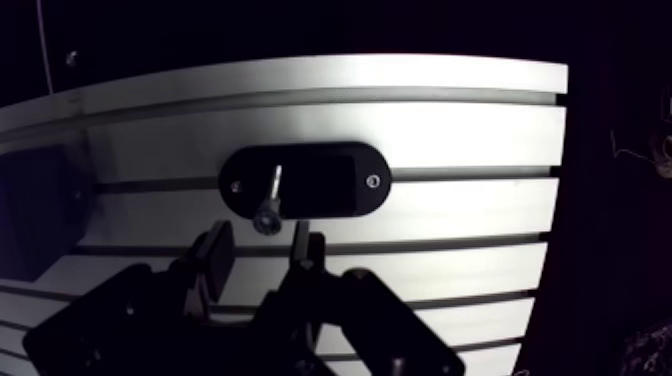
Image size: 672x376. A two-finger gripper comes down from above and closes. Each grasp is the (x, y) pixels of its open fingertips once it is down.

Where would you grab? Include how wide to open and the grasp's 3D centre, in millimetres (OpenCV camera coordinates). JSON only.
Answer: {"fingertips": [[296, 249], [299, 142]], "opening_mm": 64, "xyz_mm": [-19, 0, 214]}

